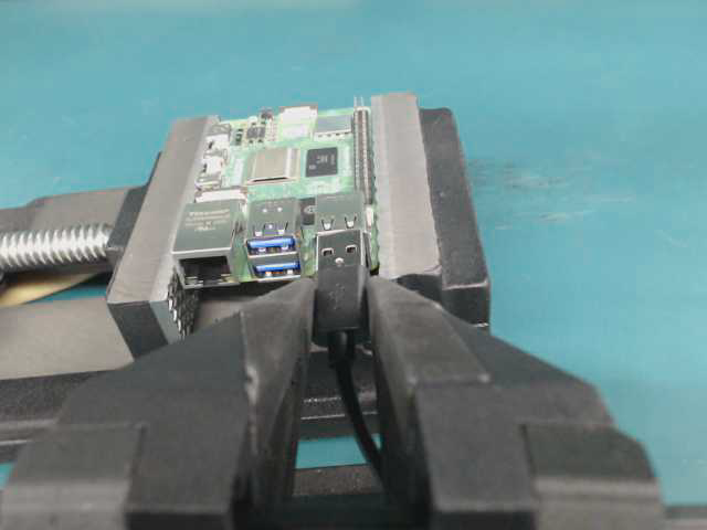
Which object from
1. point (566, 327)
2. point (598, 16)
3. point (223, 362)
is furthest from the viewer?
point (598, 16)

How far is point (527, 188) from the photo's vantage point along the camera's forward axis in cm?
28.3

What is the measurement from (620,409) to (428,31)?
0.921 ft

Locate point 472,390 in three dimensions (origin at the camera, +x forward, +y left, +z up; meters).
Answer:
(0.088, -0.015, -0.015)

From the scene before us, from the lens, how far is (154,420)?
8.2cm

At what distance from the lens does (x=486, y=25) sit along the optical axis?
1.336 ft

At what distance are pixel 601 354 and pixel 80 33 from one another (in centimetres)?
39.1

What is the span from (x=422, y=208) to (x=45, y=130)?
24.5 centimetres

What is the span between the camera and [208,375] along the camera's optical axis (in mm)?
92

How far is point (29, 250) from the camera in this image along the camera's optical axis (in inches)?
9.26

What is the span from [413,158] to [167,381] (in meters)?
0.139

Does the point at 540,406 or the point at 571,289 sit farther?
the point at 571,289

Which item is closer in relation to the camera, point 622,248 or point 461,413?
point 461,413

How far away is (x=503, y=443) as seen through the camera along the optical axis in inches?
3.13

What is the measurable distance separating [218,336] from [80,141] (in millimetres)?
277

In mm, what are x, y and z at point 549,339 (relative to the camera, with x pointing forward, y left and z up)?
(222, -62, -22)

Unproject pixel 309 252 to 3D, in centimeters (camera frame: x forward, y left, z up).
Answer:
(19.1, 1.0, 0.5)

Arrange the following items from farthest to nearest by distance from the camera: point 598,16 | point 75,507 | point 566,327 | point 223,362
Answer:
point 598,16, point 566,327, point 223,362, point 75,507

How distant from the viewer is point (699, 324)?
21.3cm

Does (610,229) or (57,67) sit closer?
(610,229)

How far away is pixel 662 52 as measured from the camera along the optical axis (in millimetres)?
340

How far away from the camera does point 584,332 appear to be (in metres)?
0.221

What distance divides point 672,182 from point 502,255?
7.1 centimetres
